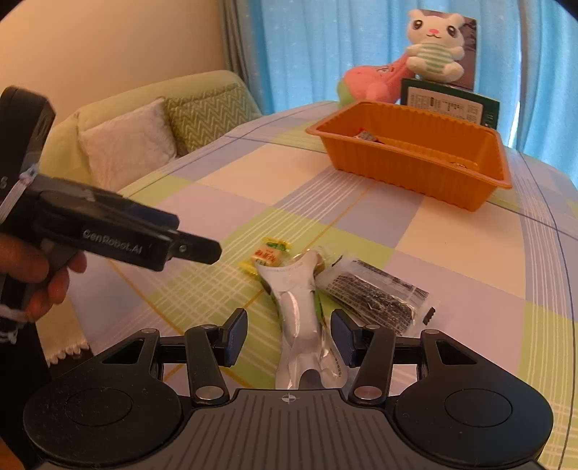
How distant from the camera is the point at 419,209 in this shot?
0.29m

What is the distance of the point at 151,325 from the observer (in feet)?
0.63

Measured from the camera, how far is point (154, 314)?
0.20 meters

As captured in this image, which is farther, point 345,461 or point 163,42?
point 163,42

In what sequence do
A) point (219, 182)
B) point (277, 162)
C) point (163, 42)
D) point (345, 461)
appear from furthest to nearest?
1. point (163, 42)
2. point (277, 162)
3. point (219, 182)
4. point (345, 461)

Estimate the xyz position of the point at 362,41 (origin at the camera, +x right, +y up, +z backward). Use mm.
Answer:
(260, 731, -713)

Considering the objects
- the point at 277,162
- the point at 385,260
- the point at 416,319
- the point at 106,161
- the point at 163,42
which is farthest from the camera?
the point at 163,42

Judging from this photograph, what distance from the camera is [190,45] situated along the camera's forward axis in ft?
3.85

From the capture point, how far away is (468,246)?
23.6cm

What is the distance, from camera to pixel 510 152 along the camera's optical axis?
1.511 feet

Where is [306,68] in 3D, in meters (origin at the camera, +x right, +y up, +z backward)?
(0.085, 0.844, -1.056)

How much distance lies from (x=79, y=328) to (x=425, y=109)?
2.021 ft

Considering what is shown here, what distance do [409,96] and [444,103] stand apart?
70mm

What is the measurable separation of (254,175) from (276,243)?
0.552ft

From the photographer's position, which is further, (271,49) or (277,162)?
(271,49)

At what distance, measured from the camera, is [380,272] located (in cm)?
19.3

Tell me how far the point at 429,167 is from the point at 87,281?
40.4 centimetres

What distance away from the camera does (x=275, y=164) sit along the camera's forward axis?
1.308 ft

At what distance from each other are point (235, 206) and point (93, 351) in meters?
0.22

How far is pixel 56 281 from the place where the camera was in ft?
0.40

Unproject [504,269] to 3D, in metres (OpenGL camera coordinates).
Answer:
(0.218, -0.020, -0.207)

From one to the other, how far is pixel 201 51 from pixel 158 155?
0.80m

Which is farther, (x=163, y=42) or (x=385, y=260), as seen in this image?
(x=163, y=42)
